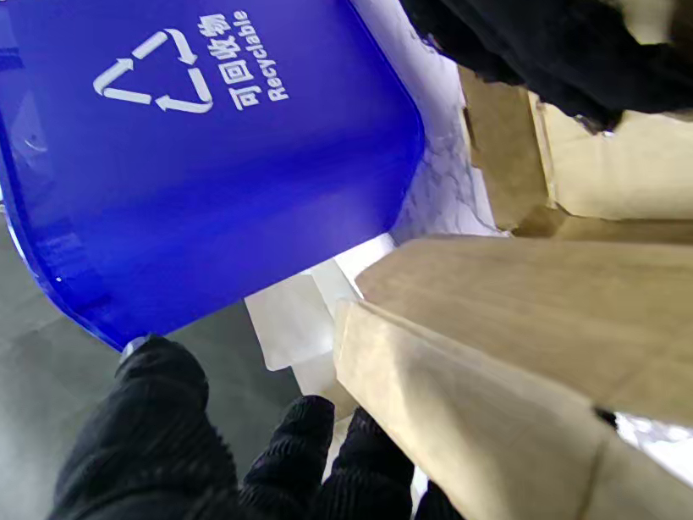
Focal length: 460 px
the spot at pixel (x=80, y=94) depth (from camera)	274 millimetres
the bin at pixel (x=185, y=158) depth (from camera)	268 millimetres
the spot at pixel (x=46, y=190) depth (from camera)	245 millimetres
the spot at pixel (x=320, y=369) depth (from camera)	785 millimetres
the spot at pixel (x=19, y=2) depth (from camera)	301 millimetres
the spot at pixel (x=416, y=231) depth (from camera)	385 millimetres
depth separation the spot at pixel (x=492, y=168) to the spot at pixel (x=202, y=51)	74 millimetres
